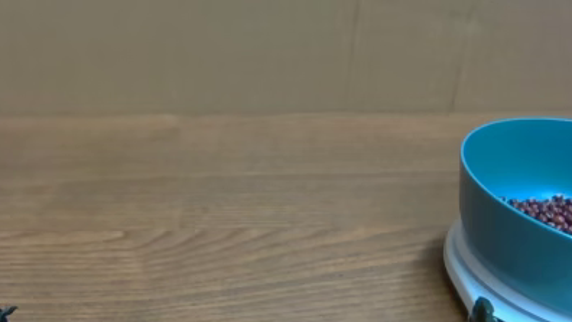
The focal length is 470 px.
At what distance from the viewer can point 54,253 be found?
352 mm

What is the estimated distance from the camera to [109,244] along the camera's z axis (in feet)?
1.200

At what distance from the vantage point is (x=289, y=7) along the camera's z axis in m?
0.562

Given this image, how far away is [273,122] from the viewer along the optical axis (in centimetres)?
59.5

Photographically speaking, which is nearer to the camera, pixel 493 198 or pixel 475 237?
pixel 493 198

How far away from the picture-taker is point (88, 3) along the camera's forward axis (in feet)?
1.726

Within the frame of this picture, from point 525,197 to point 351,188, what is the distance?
0.148 m

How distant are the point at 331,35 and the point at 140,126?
10.19 inches

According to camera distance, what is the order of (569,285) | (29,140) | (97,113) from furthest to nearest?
1. (97,113)
2. (29,140)
3. (569,285)

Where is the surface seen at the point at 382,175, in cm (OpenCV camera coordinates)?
(9.7, 1.5, 49.1)

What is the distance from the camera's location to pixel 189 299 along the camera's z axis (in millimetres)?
323

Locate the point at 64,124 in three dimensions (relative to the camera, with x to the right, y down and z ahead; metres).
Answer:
(-0.273, -0.044, 0.554)

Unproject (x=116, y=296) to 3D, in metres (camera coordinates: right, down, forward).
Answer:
(-0.119, 0.095, 0.318)

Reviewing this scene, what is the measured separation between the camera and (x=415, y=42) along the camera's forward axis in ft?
1.984

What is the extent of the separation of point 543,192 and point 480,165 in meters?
0.065

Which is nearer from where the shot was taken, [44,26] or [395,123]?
[44,26]

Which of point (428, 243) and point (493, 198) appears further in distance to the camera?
point (428, 243)

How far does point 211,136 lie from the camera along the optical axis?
1.798 feet

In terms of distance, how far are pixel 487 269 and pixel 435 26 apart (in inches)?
14.89

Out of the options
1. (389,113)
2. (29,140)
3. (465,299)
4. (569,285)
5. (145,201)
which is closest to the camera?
(569,285)

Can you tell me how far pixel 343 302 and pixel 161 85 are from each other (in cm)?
37.6

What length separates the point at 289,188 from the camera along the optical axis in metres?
0.458

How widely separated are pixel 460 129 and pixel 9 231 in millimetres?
510
